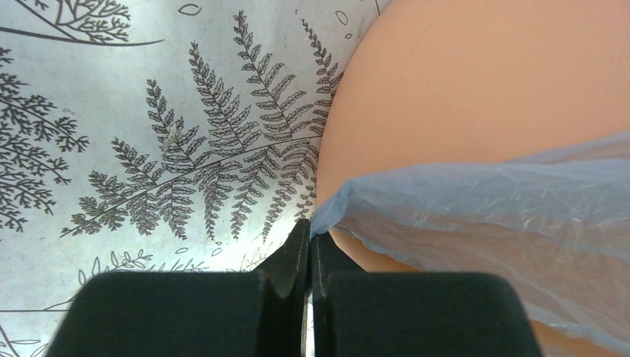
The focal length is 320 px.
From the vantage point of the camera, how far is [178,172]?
0.375 feet

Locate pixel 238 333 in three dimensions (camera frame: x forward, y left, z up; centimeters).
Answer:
(3.1, 0.8, -1.5)

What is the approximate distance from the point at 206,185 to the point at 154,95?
39 mm

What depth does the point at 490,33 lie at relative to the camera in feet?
0.37

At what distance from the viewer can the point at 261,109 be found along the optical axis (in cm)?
12.8

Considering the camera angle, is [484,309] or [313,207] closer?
[484,309]

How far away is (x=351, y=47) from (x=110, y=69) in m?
0.10

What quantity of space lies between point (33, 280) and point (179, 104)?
6.9cm

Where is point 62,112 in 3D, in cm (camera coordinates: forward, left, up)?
(8.5, 6.8, 1.9)

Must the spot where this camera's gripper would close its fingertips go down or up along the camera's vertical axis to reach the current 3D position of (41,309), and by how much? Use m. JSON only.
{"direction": "down", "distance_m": 0.022}

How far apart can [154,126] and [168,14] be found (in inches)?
1.33

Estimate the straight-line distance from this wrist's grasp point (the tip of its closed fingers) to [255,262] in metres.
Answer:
0.04

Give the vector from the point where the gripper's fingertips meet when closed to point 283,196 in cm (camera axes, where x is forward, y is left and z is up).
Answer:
(0.7, 1.4, 1.2)

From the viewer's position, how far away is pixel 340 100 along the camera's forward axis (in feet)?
0.49

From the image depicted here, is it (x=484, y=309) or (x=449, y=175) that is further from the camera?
(x=449, y=175)

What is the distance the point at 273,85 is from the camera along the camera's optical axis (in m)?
0.13

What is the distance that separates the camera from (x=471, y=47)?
11.7 centimetres

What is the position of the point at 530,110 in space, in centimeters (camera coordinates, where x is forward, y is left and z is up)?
(10.5, -7.1, 2.4)

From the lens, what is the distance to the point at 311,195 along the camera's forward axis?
0.561 ft

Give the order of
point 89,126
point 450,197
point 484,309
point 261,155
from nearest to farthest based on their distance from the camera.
1. point 484,309
2. point 89,126
3. point 450,197
4. point 261,155

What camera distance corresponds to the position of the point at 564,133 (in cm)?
9.9

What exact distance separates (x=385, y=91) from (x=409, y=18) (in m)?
0.03

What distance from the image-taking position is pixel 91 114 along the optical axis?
0.09 meters

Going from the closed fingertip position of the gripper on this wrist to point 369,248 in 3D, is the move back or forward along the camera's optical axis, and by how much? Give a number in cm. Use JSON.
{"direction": "back", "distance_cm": 2.0}

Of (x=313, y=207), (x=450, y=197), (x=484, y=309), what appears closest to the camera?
(x=484, y=309)

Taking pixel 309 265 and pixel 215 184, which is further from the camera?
pixel 215 184

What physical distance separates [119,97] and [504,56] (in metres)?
0.13
